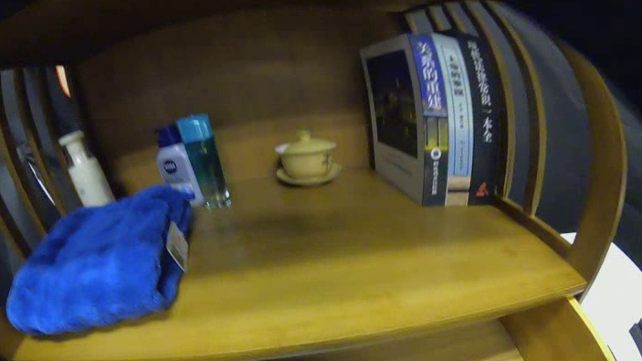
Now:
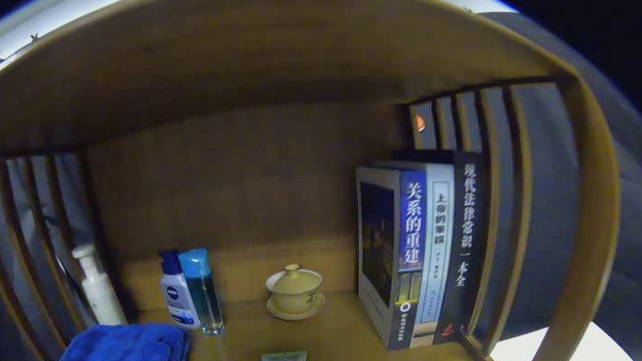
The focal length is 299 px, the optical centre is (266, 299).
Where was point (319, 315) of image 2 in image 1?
[336, 181]
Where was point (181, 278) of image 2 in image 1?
[179, 148]
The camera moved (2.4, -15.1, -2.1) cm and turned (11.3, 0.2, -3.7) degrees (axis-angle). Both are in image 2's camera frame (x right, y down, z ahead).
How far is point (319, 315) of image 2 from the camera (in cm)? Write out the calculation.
Match in image 1: (336, 181)
Lens distortion: too large to triangulate
Depth: about 47.2 cm
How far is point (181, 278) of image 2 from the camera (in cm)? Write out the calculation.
Match in image 1: (179, 148)
Lens distortion: too large to triangulate
Depth: about 43.4 cm
